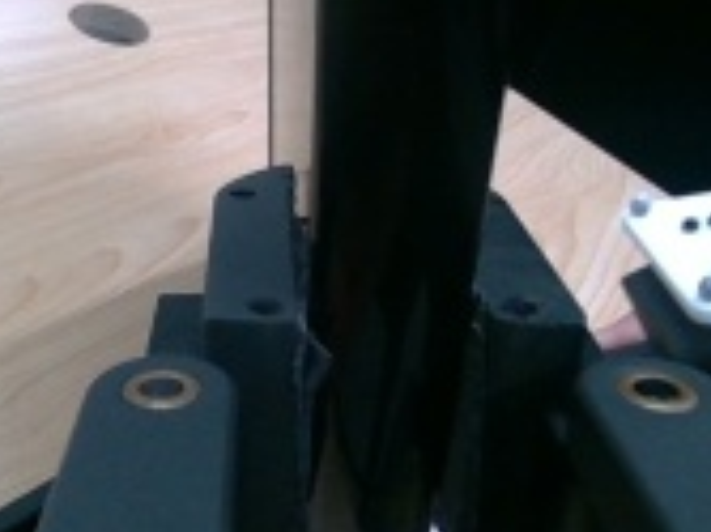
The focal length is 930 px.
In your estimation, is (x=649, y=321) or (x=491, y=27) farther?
(x=649, y=321)

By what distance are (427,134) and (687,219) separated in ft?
0.66

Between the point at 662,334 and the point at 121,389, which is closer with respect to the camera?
the point at 121,389

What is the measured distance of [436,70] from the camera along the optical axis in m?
0.07

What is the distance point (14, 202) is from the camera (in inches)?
15.41

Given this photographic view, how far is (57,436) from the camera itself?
1.025 ft

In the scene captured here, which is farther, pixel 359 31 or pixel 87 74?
pixel 87 74

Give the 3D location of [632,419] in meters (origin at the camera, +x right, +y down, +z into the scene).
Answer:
(0.021, 0.012, 0.073)

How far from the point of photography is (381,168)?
7.3 cm

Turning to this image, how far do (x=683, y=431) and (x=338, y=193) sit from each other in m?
0.03

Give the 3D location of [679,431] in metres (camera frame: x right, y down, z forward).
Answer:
(0.024, 0.012, 0.072)

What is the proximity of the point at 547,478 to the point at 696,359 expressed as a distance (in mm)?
163

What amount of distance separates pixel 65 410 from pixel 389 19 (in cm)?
28.6

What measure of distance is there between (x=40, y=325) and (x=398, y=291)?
0.966ft

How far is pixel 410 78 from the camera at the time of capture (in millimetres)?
68

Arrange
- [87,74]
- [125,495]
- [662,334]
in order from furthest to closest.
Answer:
[87,74], [662,334], [125,495]

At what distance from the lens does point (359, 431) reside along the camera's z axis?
88 mm

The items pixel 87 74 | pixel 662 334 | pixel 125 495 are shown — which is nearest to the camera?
pixel 125 495

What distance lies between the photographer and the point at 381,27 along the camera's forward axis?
0.07 meters

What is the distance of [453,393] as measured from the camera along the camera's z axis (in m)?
0.09

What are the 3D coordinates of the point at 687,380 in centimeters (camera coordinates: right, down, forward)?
(2.7, 0.9, 7.9)

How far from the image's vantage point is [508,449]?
3.33 inches

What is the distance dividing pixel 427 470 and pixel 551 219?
0.48 metres
